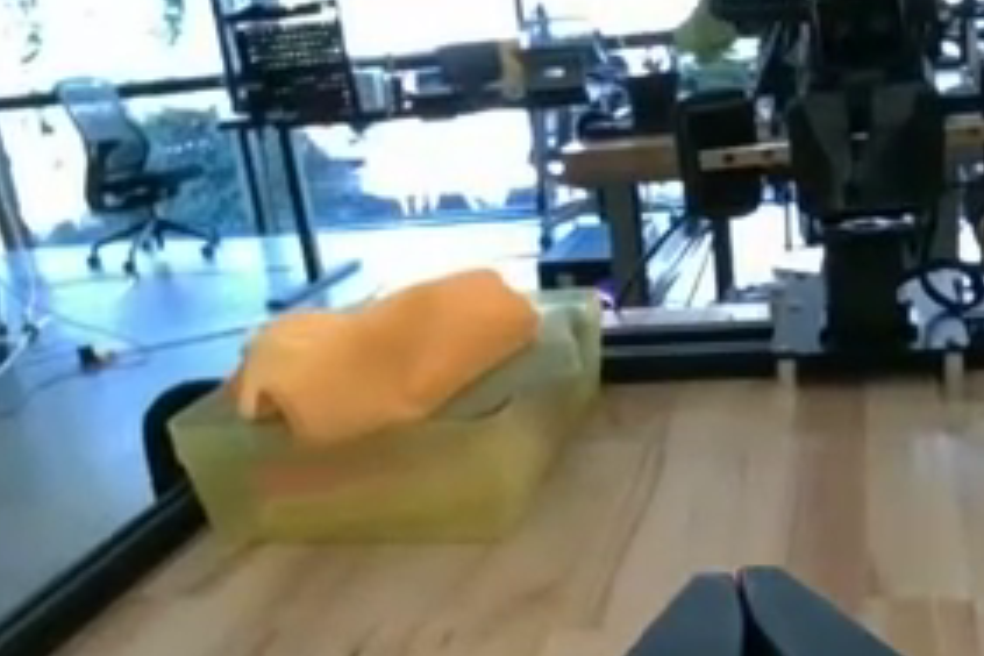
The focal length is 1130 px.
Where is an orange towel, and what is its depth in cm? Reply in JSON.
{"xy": [354, 375], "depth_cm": 56.4}
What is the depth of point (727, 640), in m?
0.088
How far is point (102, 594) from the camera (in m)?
0.545
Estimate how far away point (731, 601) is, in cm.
9.9
